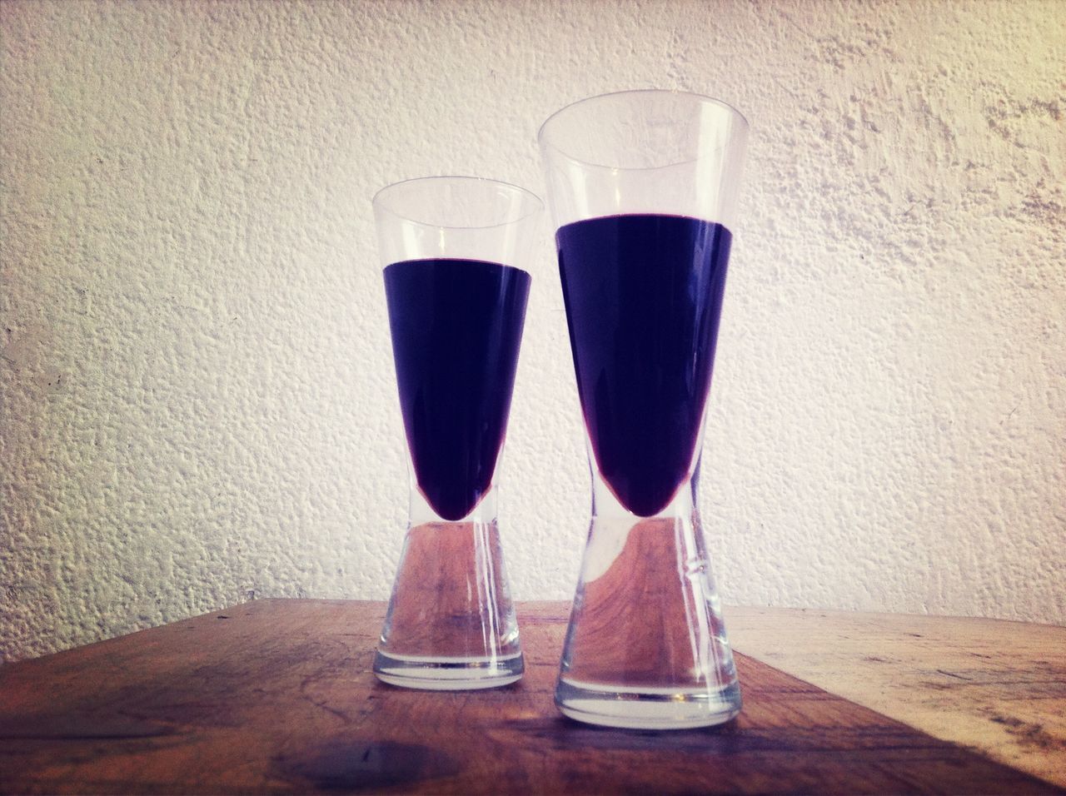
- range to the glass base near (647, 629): 24 cm.
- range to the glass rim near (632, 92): 26 cm.
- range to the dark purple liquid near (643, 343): 25 cm.
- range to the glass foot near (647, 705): 23 cm.
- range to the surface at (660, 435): 26 cm.
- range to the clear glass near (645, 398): 26 cm.
